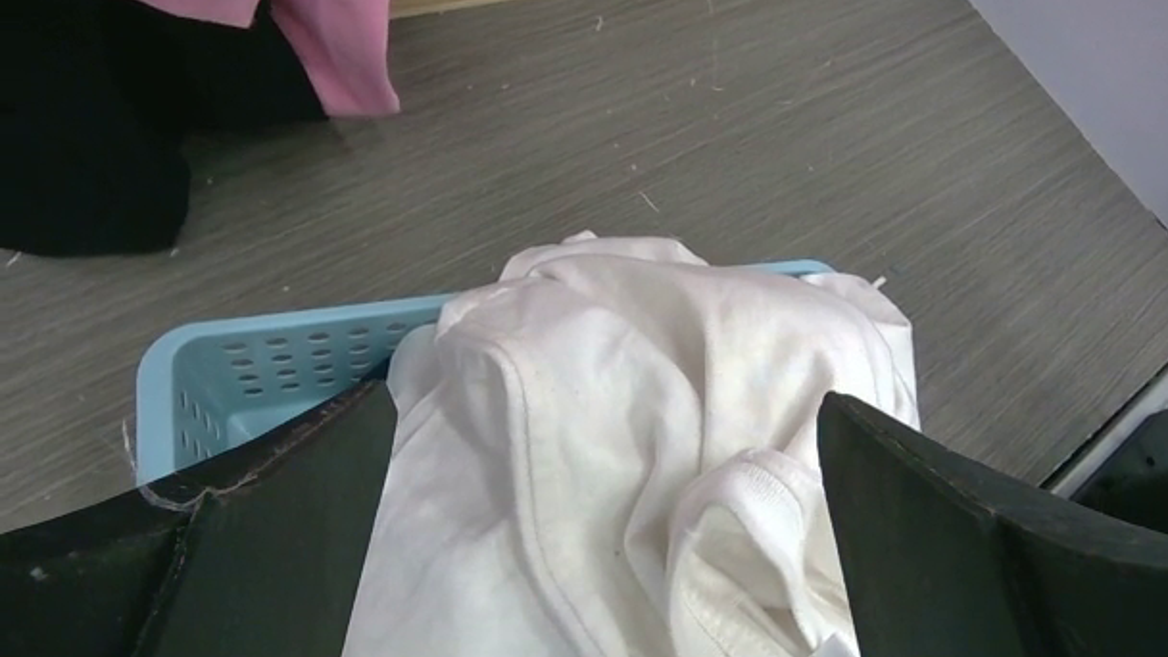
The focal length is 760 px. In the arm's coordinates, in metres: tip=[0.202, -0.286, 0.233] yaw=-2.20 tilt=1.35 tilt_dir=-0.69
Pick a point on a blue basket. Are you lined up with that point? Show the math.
Blue basket: pixel (219, 383)
Going straight down, the gripper lands at: (537, 485)
Offset right in the image ≈ -0.110 m
Offset up in the image ≈ 0.060 m
Image right, in the arm's axes = (cos(yaw), sin(yaw)) = (cos(-2.20), sin(-2.20)) = (-0.589, -0.808)
Image up, in the arm's axes = (-sin(yaw), cos(yaw)) = (0.808, -0.589)
Move = offset right · image right + offset up · image up = -0.110 · (-0.589, -0.808) + 0.060 · (0.808, -0.589) = (0.113, 0.054) m
Target = tip + move = (0.202, -0.286) + (0.113, 0.054) = (0.315, -0.232) m
Length of the move = √(0.113² + 0.054²) = 0.125 m
Lined up (within 0.02 m)? 0.125 ≥ 0.02, so no
